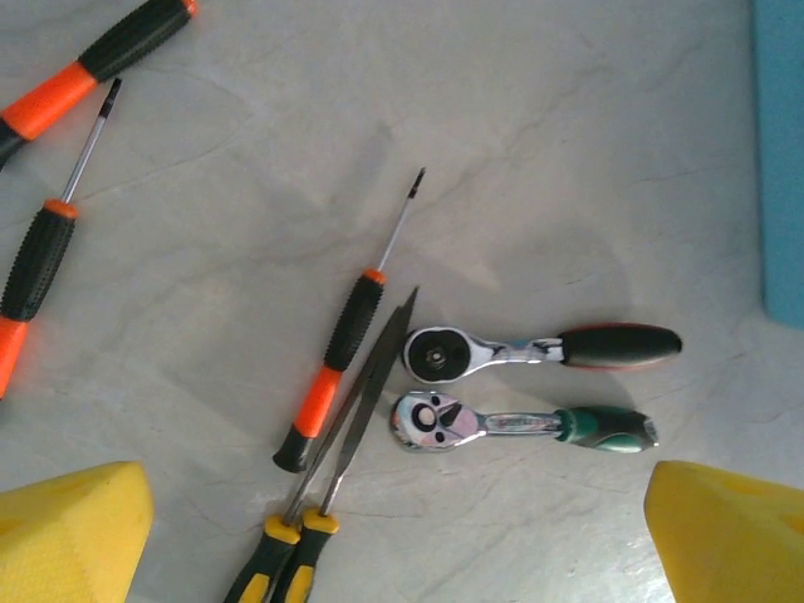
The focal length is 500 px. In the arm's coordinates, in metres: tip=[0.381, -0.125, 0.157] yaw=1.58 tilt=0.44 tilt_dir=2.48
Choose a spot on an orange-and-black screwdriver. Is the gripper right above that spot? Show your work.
Orange-and-black screwdriver: pixel (339, 369)
Where the gripper would land: (311, 350)
Offset right in the picture: about 0.011 m
Offset up in the picture: about -0.007 m
Picture right, in the arm's axes = (cos(yaw), sin(yaw)) = (cos(1.58), sin(1.58)) = (-0.009, 1.000)
Picture up, in the arm's axes = (-sin(yaw), cos(yaw)) = (-1.000, -0.009)
Move = offset right * picture right + offset up * picture up = 0.011 * (-0.009, 1.000) + (-0.007) * (-1.000, -0.009) = (0.007, 0.011) m
Target = tip + move = (0.381, -0.125) + (0.007, 0.011) = (0.388, -0.114) m
Length of the move = sqrt(0.007^2 + 0.011^2) = 0.013 m
Lined up (within 0.02 m)? 0.013 < 0.02, so yes
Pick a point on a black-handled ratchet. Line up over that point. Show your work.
Black-handled ratchet: pixel (540, 349)
Where the gripper would land: (311, 350)
Offset right in the picture: about 0.112 m
Offset up in the picture: about -0.006 m
Picture right, in the arm's axes = (cos(yaw), sin(yaw)) = (cos(1.58), sin(1.58)) = (-0.009, 1.000)
Picture up, in the arm's axes = (-sin(yaw), cos(yaw)) = (-1.000, -0.009)
Move = offset right * picture right + offset up * picture up = 0.112 * (-0.009, 1.000) + (-0.006) * (-1.000, -0.009) = (0.005, 0.112) m
Target = tip + move = (0.381, -0.125) + (0.005, 0.112) = (0.386, -0.013) m
Length of the move = sqrt(0.005^2 + 0.112^2) = 0.112 m
Lined up before moving (within 0.02 m)? 0.112 >= 0.02, so no
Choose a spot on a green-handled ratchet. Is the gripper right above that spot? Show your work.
Green-handled ratchet: pixel (521, 426)
Where the gripper would land: (311, 350)
Offset right in the picture: about 0.100 m
Offset up in the picture: about -0.042 m
Picture right, in the arm's axes = (cos(yaw), sin(yaw)) = (cos(1.58), sin(1.58)) = (-0.009, 1.000)
Picture up, in the arm's axes = (-sin(yaw), cos(yaw)) = (-1.000, -0.009)
Move = offset right * picture right + offset up * picture up = 0.100 * (-0.009, 1.000) + (-0.042) * (-1.000, -0.009) = (0.041, 0.100) m
Target = tip + move = (0.381, -0.125) + (0.041, 0.100) = (0.422, -0.025) m
Length of the move = sqrt(0.041^2 + 0.100^2) = 0.108 m
Lined up (within 0.02 m)? 0.108 >= 0.02, so no
